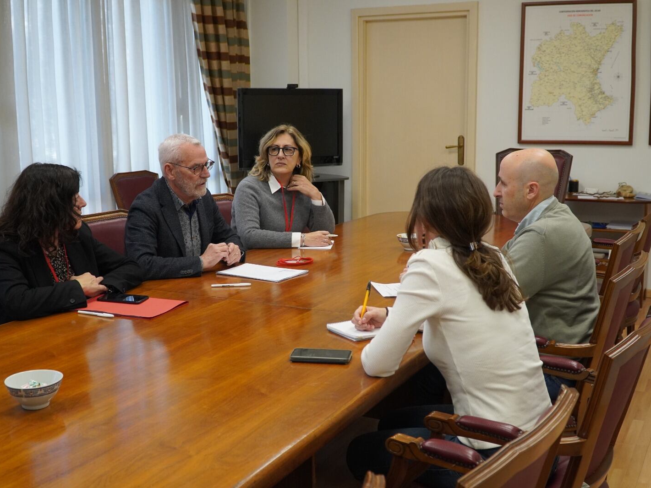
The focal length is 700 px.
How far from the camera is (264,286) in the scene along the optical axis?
8.74 feet

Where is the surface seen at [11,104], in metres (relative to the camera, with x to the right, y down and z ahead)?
(-1.87, -0.83, 4.16)

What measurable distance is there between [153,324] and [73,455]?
0.85 meters

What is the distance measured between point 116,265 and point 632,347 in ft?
6.36

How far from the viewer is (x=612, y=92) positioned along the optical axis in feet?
17.8

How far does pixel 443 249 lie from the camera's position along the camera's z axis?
1.73 meters

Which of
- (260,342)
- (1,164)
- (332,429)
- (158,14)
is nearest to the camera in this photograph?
(332,429)

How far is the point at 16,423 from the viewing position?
1471 mm

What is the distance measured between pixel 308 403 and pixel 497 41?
4822 millimetres

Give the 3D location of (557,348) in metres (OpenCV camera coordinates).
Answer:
(0.77, 0.35, 2.34)

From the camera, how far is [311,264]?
3.08m

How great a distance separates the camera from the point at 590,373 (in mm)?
2119

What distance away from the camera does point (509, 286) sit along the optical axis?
1718mm

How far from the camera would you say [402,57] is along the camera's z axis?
6122mm

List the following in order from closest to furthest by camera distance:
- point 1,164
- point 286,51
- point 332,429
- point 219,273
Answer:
point 332,429 < point 219,273 < point 1,164 < point 286,51

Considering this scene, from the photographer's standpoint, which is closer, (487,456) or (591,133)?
(487,456)

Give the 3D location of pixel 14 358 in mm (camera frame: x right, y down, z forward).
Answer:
(-836, 308, 1874)

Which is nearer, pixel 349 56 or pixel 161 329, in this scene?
pixel 161 329

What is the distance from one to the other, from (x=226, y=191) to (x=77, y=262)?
11.7 ft

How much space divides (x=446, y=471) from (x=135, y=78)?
13.7ft

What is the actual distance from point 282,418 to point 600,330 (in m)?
1.26

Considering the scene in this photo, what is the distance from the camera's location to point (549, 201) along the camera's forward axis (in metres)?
2.59
